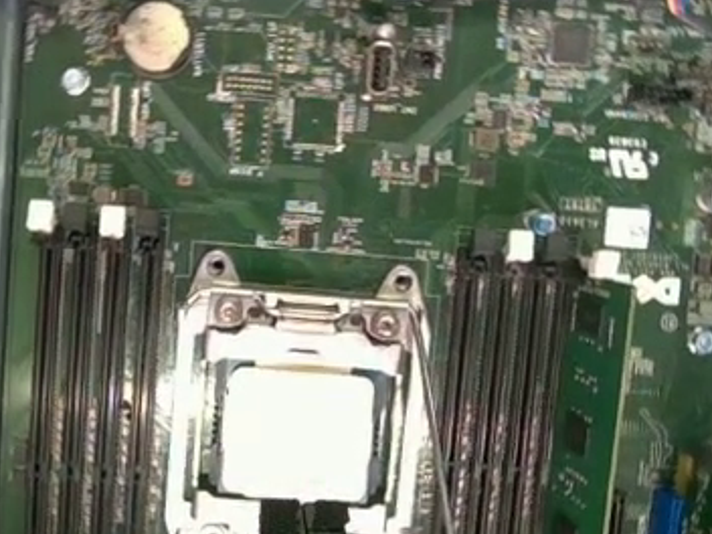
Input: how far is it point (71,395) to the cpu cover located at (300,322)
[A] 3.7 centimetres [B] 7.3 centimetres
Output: B
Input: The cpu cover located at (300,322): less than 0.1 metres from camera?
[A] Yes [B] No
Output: B
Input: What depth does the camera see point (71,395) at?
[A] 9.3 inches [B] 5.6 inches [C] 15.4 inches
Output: A
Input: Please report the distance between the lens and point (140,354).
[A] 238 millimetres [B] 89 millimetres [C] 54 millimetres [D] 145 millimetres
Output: A
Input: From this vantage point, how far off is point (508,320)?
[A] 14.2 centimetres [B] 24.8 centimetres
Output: B
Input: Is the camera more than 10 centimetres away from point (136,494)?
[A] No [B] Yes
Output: B
